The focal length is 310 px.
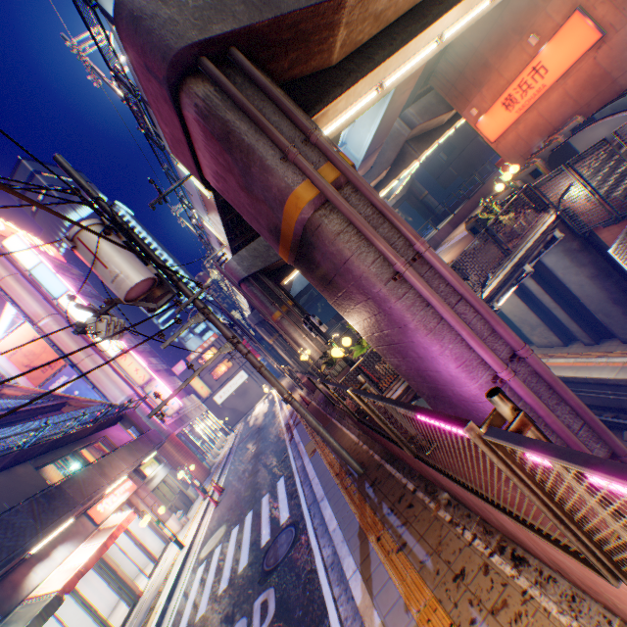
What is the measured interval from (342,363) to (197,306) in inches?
418

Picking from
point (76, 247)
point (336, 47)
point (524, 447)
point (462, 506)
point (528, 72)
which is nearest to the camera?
point (524, 447)

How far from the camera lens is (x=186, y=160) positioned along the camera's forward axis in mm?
8023

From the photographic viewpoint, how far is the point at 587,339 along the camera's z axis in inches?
536

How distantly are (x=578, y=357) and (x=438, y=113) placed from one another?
61.6 ft

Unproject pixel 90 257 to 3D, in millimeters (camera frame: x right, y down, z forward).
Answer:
(-4329, -1094, 6090)

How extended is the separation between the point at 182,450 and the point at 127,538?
27.8 feet

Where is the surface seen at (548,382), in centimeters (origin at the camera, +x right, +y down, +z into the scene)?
(407, 120, 543)

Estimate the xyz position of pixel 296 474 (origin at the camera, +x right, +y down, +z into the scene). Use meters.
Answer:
(-0.59, 5.56, 10.81)

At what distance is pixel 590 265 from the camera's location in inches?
444

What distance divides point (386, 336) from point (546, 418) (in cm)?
307

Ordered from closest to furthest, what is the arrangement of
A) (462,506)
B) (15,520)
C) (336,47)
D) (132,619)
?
(462,506) < (336,47) < (15,520) < (132,619)

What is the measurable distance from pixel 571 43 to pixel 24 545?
27707 millimetres

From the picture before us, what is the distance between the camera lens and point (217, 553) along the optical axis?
10633 millimetres

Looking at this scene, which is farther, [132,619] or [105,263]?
[132,619]

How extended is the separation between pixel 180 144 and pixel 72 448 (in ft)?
53.1

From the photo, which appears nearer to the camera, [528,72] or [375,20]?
[375,20]

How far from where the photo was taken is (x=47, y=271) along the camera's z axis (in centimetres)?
2692

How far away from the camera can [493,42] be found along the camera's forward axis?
53.2 ft

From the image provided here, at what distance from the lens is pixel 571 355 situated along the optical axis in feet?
46.4

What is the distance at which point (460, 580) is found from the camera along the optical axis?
3.51 m

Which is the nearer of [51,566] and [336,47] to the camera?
[336,47]

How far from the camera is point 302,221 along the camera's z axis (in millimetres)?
5789
